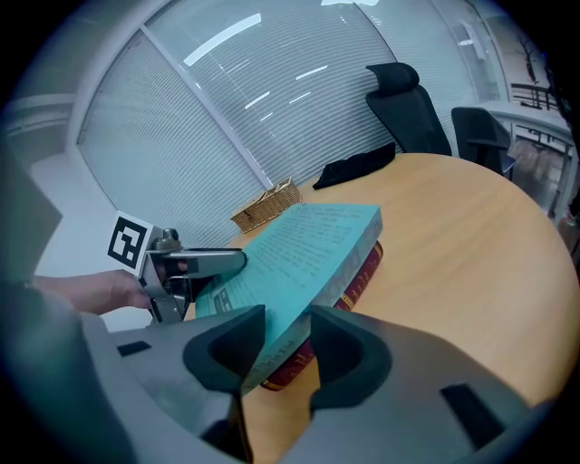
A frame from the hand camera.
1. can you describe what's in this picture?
a fisheye view of an office with a round wooden table holding a teal book on top of a red one, a wicker basket and a black cloth-like item, with a hand-held gripper reaching in from the left and black office chairs behind.
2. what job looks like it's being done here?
it looks like two grippers are being used to handle or pick up books on a table.
3. Which is closer to where the photo was taken from, point (374,214) or point (190,210)? Reply in plain English.
When point (374,214) and point (190,210) are compared by distance to the camera, the closer is point (374,214).
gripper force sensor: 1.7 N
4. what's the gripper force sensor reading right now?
the gripper force sensor reads 1.7 N.
5. Does the teal book @ (299,245) sit beyond the 30cm mark from the camera? Return a boolean.
False
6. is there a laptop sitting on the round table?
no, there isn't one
